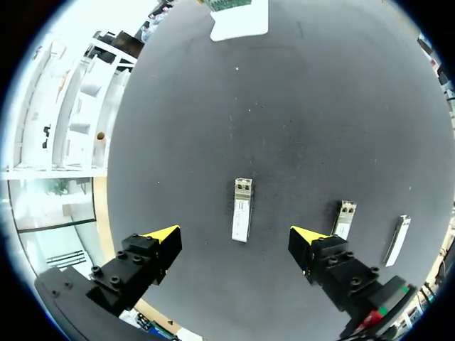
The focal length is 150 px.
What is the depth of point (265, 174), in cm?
12.7
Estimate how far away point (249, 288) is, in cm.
13.0
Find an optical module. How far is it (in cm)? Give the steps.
Position in the image: (241, 209)
Edge pixels: (233, 209), (251, 210)
Apparent size = √((251 − 233)² + (210 − 209)²) = 18 px
Physical size ≈ 1.6 cm
Distance from the camera = focal length × physical size ÷ apparent size = 150 × 1.6 ÷ 18 = 13.3 cm
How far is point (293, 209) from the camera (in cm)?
11.8
